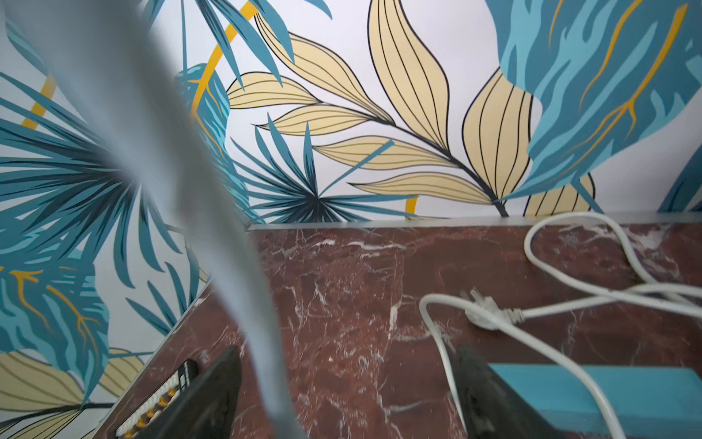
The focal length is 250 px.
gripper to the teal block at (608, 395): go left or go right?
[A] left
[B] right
[B]
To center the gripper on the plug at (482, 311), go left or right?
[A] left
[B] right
[B]
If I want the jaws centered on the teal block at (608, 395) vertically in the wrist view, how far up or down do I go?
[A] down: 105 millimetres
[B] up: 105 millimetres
[A]
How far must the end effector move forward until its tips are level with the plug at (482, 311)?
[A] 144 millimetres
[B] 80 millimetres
[A]
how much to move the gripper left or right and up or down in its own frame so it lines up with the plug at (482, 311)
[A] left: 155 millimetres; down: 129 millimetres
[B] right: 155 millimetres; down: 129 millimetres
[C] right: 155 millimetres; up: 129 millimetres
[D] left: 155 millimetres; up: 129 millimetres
[B]
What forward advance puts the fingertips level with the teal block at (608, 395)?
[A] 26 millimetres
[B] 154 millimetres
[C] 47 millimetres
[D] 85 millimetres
[C]
